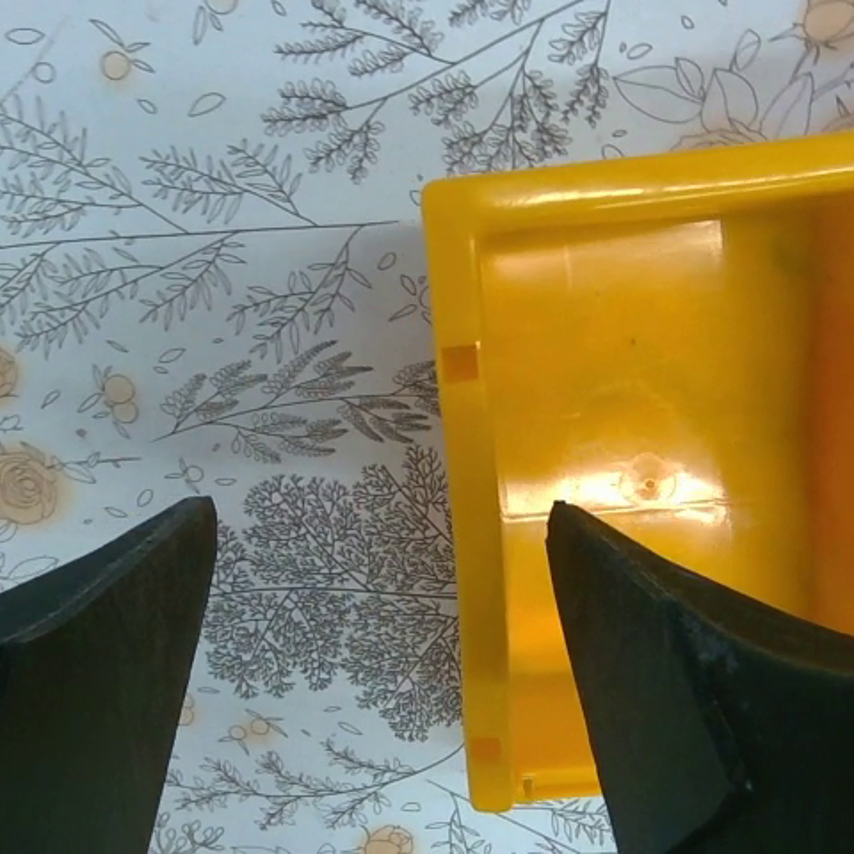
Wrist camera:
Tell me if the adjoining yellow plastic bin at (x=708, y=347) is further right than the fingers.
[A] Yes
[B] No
A
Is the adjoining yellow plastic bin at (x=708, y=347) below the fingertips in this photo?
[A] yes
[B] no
B
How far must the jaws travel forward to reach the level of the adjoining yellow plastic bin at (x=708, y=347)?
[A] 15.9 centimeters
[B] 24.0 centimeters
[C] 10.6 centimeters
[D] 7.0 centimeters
D
